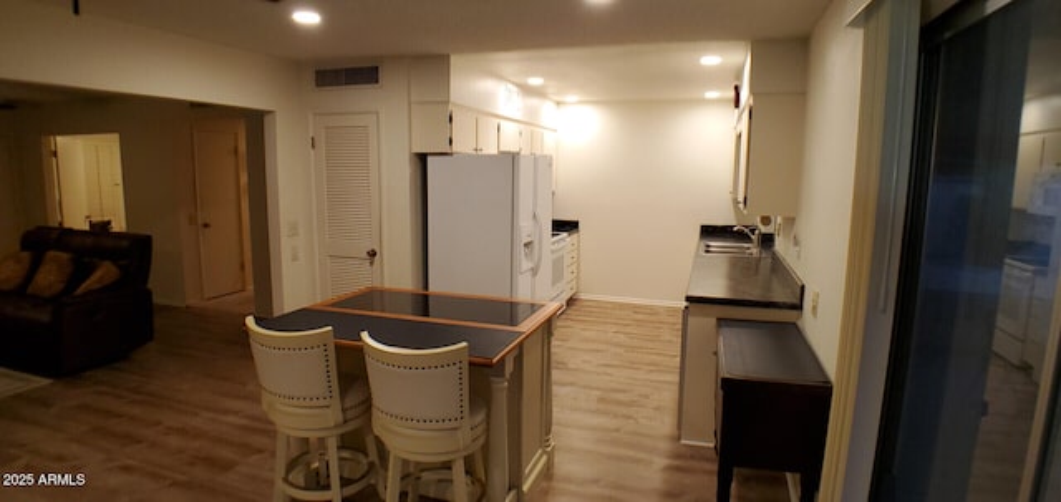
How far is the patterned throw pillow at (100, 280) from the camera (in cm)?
443.0
